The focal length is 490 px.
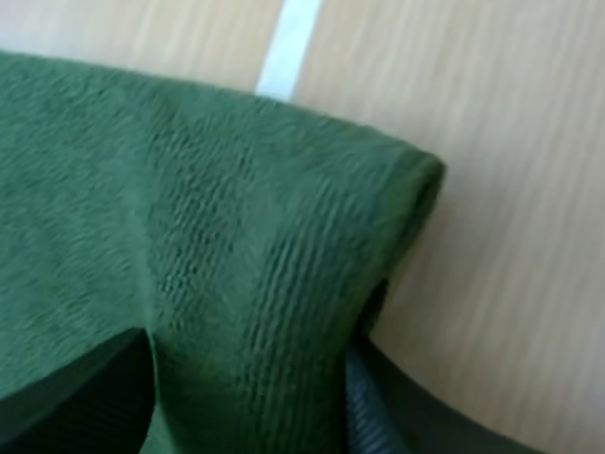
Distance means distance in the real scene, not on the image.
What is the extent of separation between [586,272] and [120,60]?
6.18 inches

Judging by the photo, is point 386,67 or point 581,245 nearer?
point 581,245

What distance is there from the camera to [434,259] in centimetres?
12.1

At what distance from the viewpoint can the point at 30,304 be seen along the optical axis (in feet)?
0.490

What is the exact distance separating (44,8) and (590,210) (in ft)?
0.662

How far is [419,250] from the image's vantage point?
0.123 meters

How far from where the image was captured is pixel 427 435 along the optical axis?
2.63 inches

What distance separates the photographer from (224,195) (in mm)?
116

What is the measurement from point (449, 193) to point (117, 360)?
0.281 ft

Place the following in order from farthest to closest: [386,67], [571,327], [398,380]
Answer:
[386,67] > [571,327] > [398,380]

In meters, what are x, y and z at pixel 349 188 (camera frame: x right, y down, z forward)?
(0.010, -0.008, 0.102)

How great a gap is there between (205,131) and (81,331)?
7.0cm

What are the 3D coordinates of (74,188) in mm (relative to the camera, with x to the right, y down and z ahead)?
(-68, -12, 145)

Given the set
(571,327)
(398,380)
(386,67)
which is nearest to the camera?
(398,380)

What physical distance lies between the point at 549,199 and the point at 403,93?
0.149 ft

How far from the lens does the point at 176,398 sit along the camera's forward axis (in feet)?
0.379

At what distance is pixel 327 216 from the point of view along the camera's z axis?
0.331 ft

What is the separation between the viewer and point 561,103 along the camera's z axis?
115mm

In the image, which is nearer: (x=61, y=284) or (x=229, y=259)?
(x=229, y=259)

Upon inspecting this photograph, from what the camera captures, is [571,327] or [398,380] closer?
[398,380]

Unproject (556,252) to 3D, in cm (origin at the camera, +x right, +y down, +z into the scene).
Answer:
(5.8, 0.6, 11.1)

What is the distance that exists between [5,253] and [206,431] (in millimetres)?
93

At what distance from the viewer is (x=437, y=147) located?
12.4 cm
